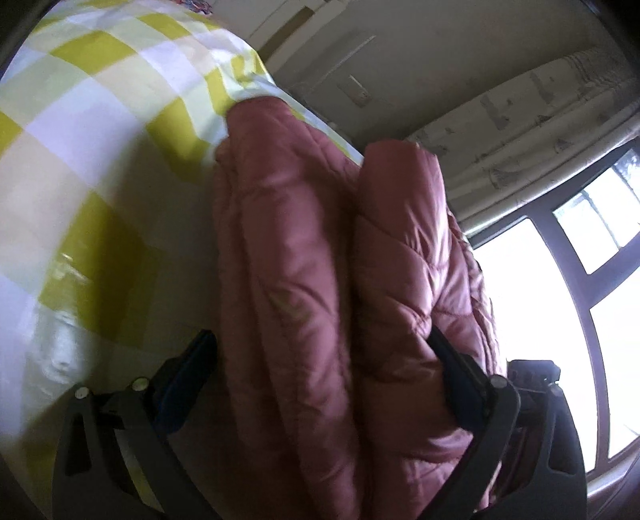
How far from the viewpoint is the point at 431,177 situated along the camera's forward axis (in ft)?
0.300

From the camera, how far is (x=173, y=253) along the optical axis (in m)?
0.116

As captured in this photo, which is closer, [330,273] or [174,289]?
[330,273]

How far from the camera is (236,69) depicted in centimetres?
26.2

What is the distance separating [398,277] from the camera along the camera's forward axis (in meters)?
0.086

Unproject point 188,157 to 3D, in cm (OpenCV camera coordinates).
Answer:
(-9.5, -7.8, 14.9)

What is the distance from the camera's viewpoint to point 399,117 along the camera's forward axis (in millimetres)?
1154

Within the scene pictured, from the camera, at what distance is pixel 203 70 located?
6.82 inches

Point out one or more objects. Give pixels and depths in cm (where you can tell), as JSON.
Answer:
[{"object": "pink quilted garment", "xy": [304, 248], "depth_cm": 8.2}, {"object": "curtain", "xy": [520, 120]}, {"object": "bright window", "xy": [560, 320]}, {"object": "yellow-and-white checked bed sheet", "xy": [80, 120]}]

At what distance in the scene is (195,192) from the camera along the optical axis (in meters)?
0.146

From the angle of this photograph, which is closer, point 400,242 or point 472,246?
point 400,242

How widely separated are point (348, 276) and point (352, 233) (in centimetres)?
2.0

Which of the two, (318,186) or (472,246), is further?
(472,246)

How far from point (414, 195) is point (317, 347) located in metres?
0.066

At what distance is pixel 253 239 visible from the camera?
0.082 meters

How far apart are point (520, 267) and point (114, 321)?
5.137 ft

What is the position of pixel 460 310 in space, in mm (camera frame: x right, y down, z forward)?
(77, 25, 120)

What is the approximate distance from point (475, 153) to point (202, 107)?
1110mm
